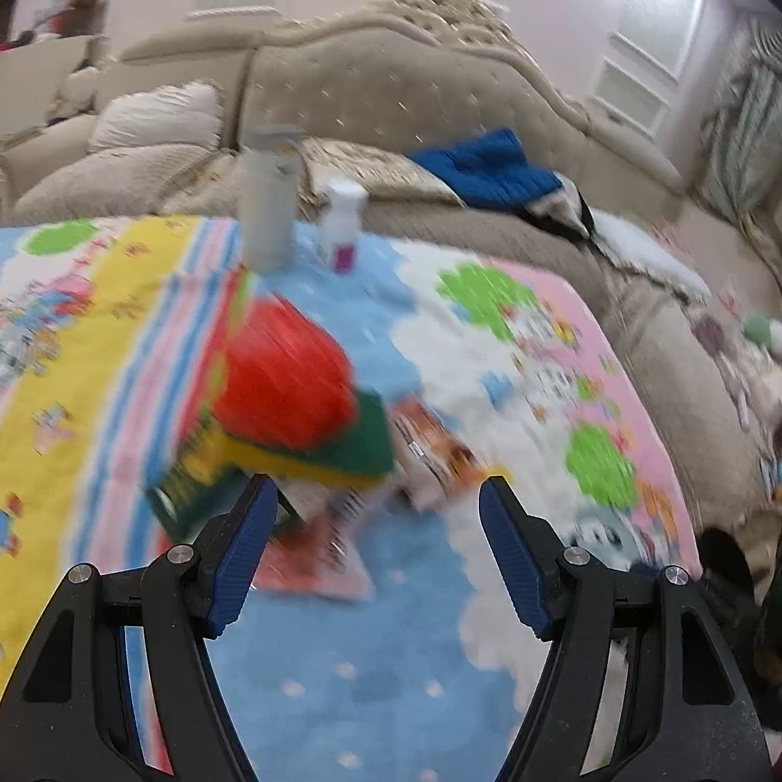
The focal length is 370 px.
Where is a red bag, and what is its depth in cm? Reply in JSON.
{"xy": [286, 378], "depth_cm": 12.5}
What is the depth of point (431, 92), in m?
1.054
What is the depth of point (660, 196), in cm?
132.8
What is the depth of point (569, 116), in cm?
115.3
